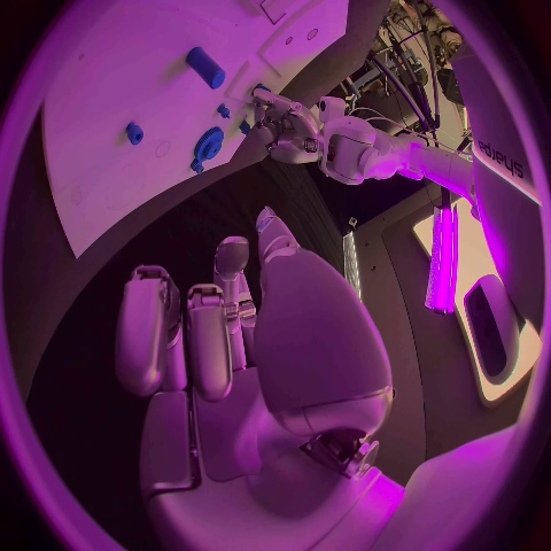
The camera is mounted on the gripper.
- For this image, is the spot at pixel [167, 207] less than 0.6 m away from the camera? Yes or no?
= Yes.
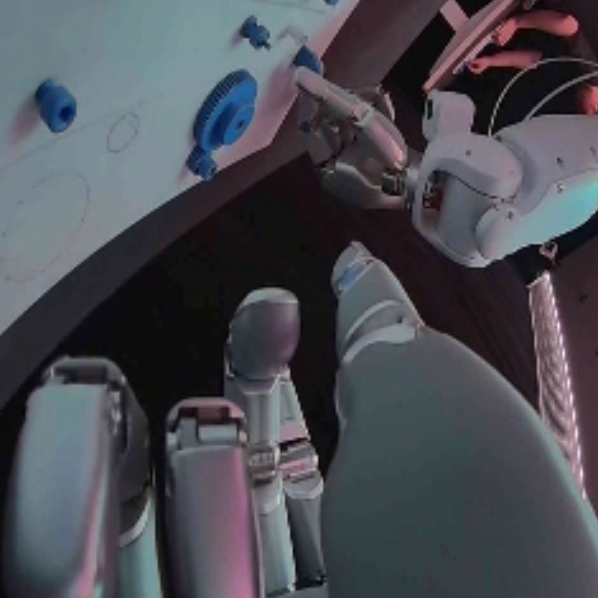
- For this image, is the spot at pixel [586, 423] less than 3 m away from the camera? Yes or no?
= Yes.
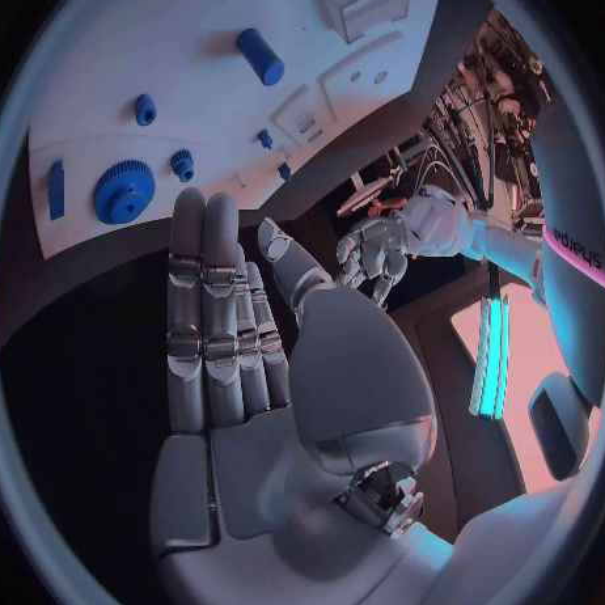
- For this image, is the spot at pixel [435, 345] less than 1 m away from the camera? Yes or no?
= No.
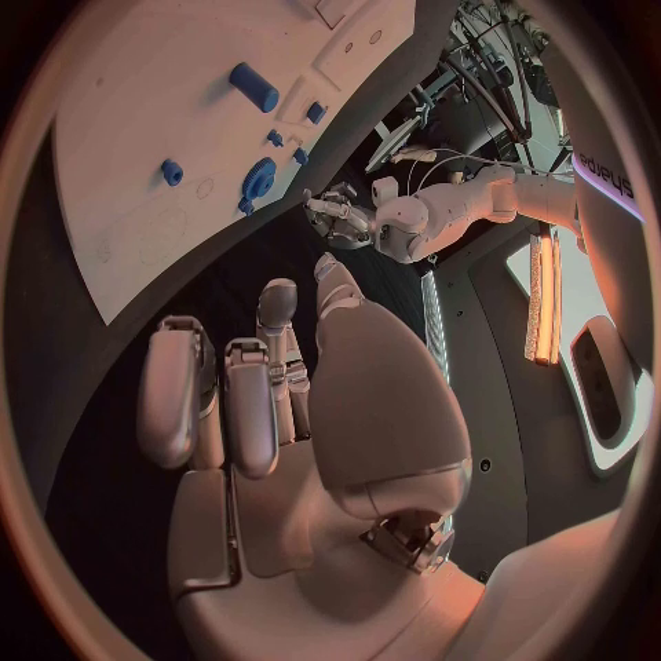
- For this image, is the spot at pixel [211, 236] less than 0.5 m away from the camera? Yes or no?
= Yes.
